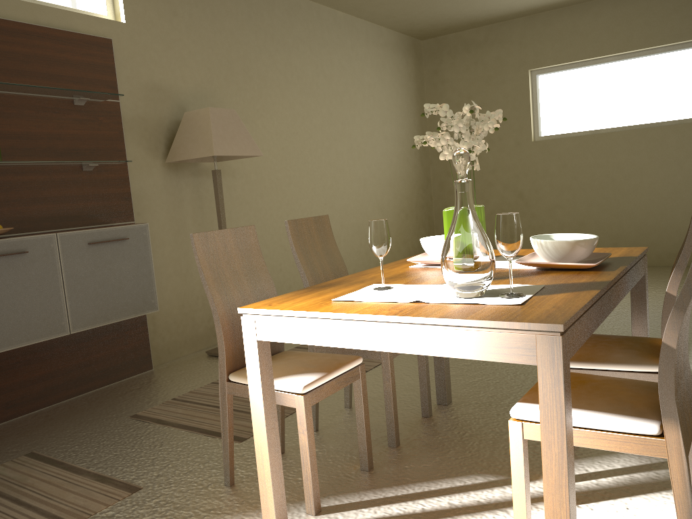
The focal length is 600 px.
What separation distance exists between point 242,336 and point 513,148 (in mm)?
5833

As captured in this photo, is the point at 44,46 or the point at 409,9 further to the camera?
the point at 409,9

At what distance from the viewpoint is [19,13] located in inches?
138

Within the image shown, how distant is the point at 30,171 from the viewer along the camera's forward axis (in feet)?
11.5

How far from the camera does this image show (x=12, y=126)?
3420 mm

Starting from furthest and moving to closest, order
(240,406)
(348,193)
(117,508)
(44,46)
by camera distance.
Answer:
(348,193), (44,46), (240,406), (117,508)

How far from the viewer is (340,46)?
6.26 meters

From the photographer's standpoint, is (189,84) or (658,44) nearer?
(189,84)

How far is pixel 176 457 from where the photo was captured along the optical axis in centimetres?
271

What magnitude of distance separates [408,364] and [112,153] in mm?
2378

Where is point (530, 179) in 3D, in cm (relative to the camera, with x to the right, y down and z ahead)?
(225, -98, 732)

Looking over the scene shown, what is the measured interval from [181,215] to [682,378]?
11.9ft

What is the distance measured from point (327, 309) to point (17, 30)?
290 centimetres

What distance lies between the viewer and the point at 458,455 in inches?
98.2

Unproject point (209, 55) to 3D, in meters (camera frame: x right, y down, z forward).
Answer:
(-1.08, -1.62, 4.74)

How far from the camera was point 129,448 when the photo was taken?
2.86m

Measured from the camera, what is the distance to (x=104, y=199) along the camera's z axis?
391 cm

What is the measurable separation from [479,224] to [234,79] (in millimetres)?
3786

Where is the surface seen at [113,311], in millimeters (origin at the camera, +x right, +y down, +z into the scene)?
(-1382, 308, 3567)

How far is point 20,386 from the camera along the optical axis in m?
3.45

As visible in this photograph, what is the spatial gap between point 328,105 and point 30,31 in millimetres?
3063

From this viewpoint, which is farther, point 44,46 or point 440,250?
point 44,46

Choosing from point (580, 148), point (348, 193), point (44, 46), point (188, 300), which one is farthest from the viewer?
point (580, 148)
